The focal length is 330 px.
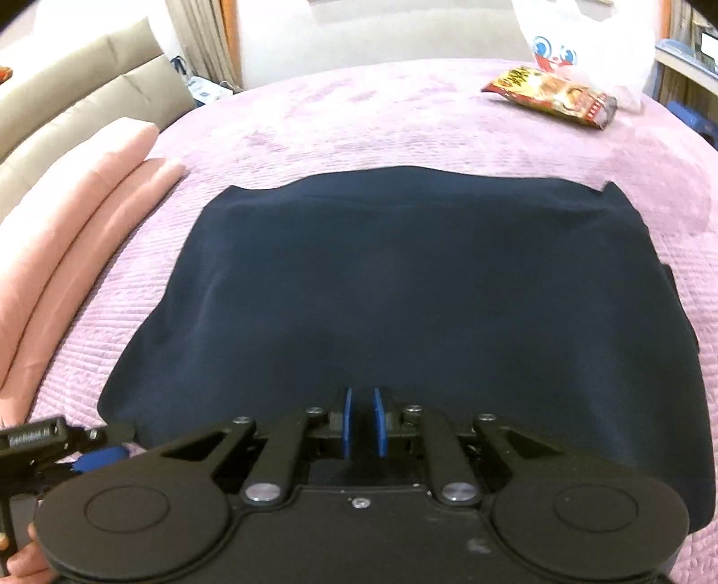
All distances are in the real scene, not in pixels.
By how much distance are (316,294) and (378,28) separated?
1.80 metres

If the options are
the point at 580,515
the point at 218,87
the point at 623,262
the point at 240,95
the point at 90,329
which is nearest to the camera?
the point at 580,515

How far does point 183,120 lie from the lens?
1.08m

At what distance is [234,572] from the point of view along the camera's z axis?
0.04m

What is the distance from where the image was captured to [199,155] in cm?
68.0

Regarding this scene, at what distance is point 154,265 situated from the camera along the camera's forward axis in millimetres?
415

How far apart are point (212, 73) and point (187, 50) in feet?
0.76

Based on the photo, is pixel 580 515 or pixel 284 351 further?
pixel 284 351

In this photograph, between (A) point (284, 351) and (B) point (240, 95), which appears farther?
(B) point (240, 95)

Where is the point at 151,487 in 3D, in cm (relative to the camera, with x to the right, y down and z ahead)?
(-4.3, 3.5, 5.0)

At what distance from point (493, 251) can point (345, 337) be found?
110 millimetres

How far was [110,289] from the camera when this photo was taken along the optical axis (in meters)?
0.41

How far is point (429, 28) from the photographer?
121.8cm

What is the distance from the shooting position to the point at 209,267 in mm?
271

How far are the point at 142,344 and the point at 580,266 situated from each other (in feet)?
1.11

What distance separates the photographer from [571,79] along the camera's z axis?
1.741ft

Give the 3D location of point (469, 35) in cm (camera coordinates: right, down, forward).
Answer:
(54.7, -141.1, 119.5)
